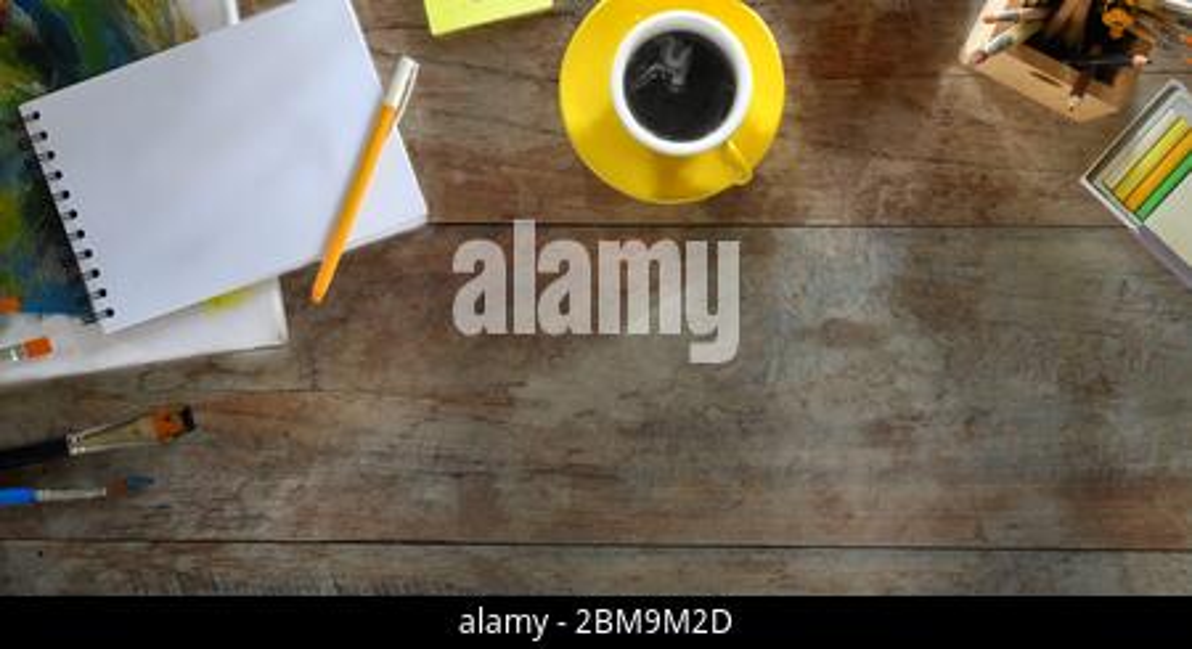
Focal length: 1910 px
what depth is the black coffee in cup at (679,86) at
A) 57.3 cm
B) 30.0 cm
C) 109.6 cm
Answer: C
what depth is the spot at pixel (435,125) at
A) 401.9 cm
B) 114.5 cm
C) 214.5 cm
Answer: B
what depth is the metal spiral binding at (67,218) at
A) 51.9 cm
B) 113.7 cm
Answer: B
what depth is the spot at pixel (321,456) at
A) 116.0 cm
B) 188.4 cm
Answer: A
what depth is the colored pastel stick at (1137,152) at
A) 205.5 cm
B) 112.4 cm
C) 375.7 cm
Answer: B
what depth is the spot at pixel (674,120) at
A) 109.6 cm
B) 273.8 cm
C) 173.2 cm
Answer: A
